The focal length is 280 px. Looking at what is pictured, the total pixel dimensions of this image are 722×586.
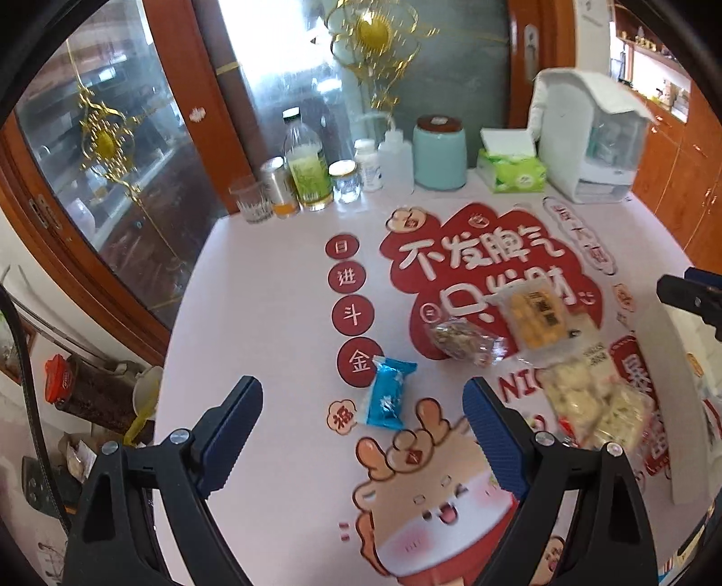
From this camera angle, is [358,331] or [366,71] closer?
[358,331]

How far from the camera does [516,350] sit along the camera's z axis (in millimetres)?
289

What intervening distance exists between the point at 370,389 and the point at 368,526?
0.494 feet

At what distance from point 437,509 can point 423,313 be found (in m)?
0.23

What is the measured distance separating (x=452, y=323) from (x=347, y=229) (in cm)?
25.4

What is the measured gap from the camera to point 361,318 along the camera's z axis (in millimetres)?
350

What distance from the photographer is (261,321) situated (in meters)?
0.37

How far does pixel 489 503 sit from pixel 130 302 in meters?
1.15

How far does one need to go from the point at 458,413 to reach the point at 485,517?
120 mm

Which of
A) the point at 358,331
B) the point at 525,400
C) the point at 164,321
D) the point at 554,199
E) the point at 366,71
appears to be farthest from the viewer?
the point at 164,321

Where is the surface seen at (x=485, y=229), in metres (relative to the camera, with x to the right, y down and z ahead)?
(0.209, -0.126, 0.416)

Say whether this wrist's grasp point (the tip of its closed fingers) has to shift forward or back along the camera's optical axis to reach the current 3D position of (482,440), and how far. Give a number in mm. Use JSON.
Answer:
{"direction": "back", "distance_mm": 41}

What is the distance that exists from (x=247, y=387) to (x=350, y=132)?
54.3 centimetres

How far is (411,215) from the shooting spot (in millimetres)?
460

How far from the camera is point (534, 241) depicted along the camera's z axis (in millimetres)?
386

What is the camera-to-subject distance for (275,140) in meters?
0.47

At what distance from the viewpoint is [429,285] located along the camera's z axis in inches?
14.38

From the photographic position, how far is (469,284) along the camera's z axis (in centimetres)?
35.6

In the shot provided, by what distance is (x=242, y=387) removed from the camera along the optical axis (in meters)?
0.10

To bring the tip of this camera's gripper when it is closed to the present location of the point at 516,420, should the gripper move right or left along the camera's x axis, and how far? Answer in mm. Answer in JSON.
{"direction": "right", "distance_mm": 53}

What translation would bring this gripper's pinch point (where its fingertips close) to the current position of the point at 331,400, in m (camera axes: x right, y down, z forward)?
(-0.030, 0.070, 0.163)

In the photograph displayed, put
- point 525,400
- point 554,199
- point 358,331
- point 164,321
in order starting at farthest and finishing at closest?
point 164,321 → point 554,199 → point 358,331 → point 525,400

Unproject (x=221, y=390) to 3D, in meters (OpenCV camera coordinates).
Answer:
(-0.178, 0.109, 0.317)

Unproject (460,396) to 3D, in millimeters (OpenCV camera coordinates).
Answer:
(109, 97, 273)

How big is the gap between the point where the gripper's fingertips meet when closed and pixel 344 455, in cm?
17.2

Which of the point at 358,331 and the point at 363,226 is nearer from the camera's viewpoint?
the point at 358,331

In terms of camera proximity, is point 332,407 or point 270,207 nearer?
point 332,407
